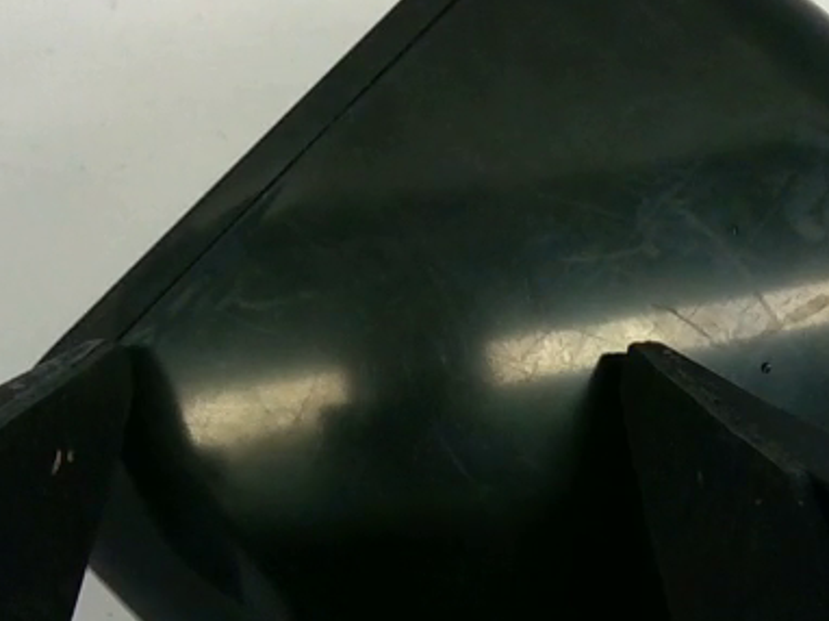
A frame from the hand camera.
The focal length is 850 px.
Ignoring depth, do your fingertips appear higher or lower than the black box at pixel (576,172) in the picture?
Lower
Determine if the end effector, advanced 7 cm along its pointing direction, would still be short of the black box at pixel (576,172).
No
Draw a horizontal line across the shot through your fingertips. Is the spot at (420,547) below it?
Yes
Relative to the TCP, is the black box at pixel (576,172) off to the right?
Yes
